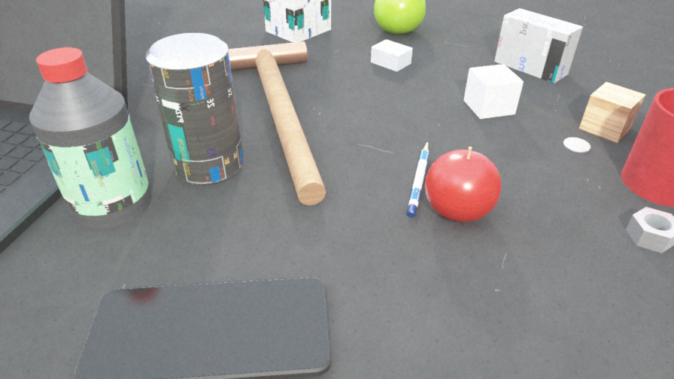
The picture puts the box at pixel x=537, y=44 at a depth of 62.3 cm.
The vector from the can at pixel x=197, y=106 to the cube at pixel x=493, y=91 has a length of 31.1 cm.
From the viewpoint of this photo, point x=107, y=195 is 40.6 cm away.
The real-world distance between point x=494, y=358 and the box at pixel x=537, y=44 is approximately 43.5 cm.
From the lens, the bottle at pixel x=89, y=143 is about 37.5 cm away.
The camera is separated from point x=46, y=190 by 44.4 cm.
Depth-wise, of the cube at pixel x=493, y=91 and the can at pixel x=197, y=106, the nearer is the can.
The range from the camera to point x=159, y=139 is 52.9 cm.
